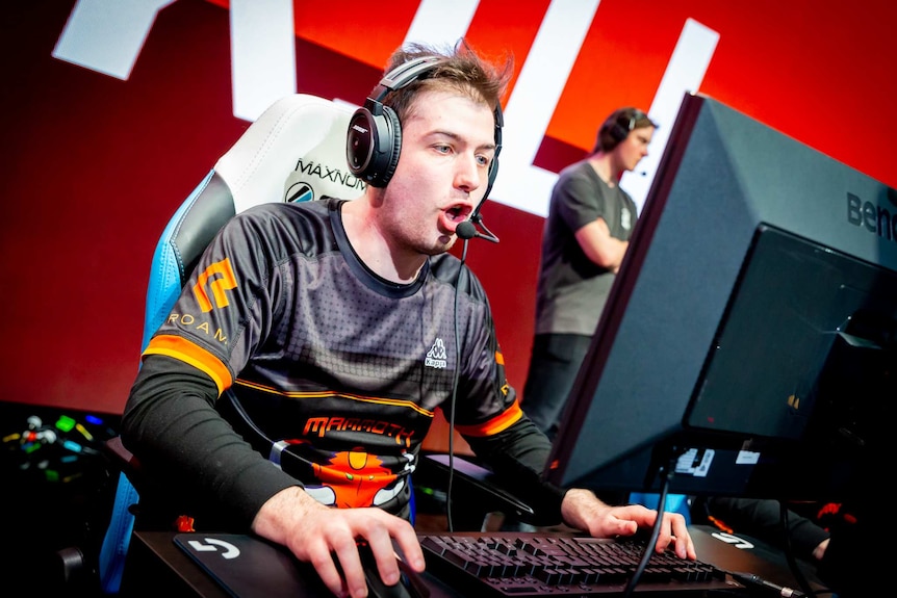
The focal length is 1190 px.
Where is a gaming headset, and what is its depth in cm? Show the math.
Position in the image: (387, 129)
Edge pixels: (346, 146), (497, 104)
Apparent size = sqrt((497 - 346)**2 + (146 - 104)**2) = 157 px
Physical size ~ 21.0 cm
Depth = focal length * physical size / apparent size = 1190 * 21.0 / 157 = 159.2 cm
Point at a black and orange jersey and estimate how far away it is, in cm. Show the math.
Position in the image: (338, 352)
Edge pixels: (191, 277), (497, 433)
Apparent size = sqrt((497 - 191)**2 + (433 - 277)**2) = 343 px
Physical size ~ 44.7 cm
Depth = focal length * physical size / apparent size = 1190 * 44.7 / 343 = 155.1 cm
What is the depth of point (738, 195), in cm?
106.7
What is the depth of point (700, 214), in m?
1.057
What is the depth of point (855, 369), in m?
1.148
